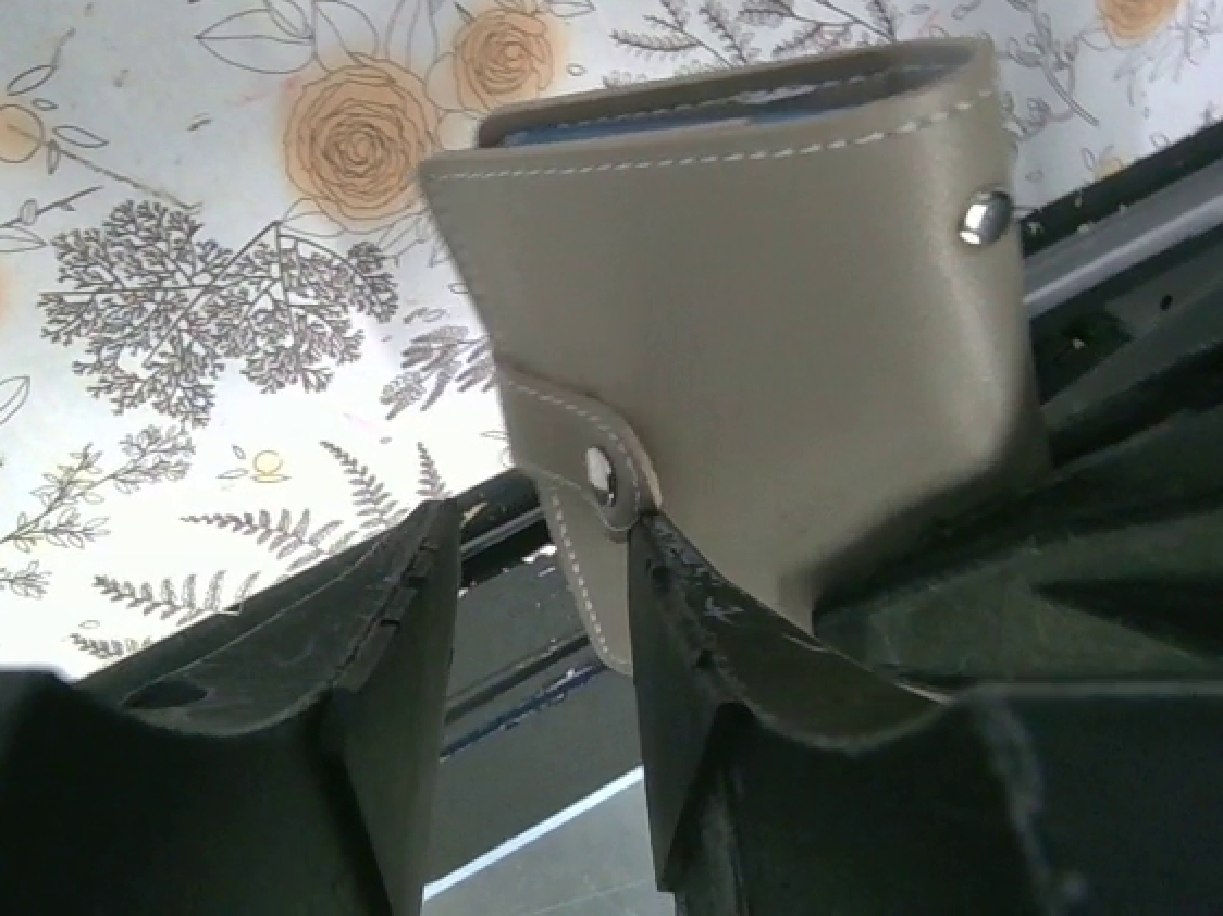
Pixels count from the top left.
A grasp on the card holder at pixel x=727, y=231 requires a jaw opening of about 6.9 centimeters.
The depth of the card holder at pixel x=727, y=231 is 10.2 centimeters.
